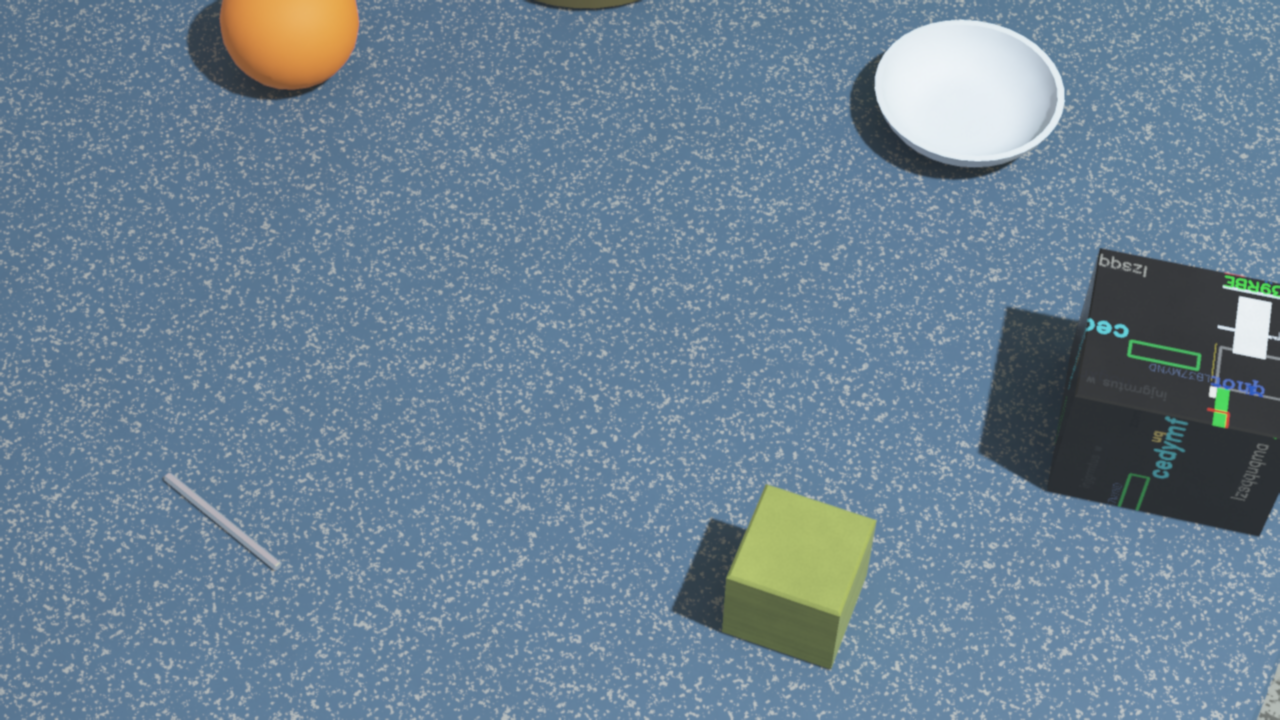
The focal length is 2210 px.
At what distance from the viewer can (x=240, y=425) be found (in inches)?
37.35

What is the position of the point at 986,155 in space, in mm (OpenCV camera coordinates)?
(158, -93, 1009)

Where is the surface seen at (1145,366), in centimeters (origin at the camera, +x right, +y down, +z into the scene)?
(20.2, 0.3, 88.1)

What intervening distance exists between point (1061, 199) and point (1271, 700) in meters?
0.68

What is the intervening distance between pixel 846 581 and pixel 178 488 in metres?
0.28

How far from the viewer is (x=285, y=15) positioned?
3.327ft

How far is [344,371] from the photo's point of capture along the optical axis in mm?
966

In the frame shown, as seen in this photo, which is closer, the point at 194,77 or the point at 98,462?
the point at 98,462

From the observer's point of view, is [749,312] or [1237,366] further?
[749,312]

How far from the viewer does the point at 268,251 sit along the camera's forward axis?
1004 millimetres

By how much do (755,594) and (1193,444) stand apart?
18.6cm

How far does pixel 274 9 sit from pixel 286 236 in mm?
105

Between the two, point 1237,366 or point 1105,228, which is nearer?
point 1237,366

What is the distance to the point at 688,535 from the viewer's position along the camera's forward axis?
919mm

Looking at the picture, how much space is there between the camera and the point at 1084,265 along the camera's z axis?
100.2 centimetres

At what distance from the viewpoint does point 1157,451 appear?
0.89 metres

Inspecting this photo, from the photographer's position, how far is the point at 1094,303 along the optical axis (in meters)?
0.90
